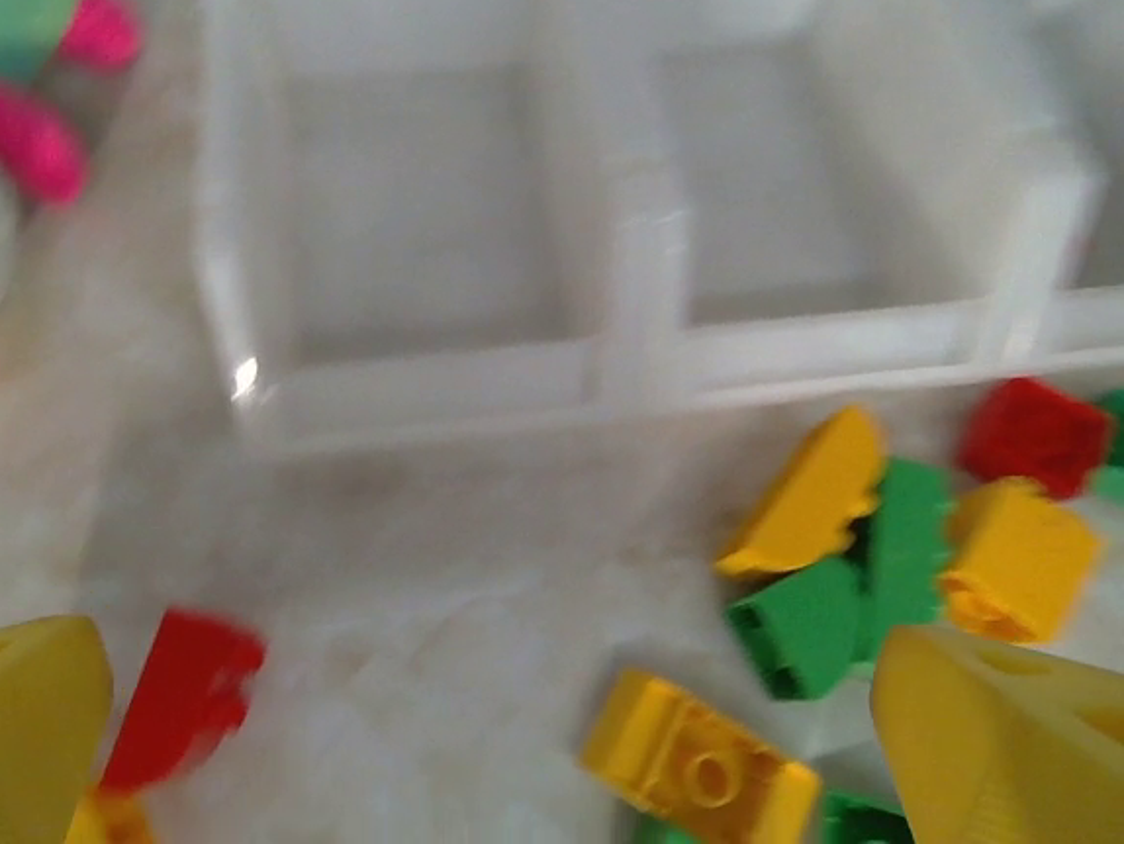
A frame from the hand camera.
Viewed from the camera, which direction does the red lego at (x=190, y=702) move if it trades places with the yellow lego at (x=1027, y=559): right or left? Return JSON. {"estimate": "right"}
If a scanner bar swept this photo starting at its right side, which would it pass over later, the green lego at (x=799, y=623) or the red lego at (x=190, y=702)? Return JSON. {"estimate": "the red lego"}
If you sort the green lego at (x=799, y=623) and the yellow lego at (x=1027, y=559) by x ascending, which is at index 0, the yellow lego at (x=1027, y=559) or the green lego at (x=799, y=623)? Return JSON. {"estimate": "the green lego"}
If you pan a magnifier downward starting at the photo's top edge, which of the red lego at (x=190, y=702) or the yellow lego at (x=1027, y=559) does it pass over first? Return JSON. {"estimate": "the yellow lego"}
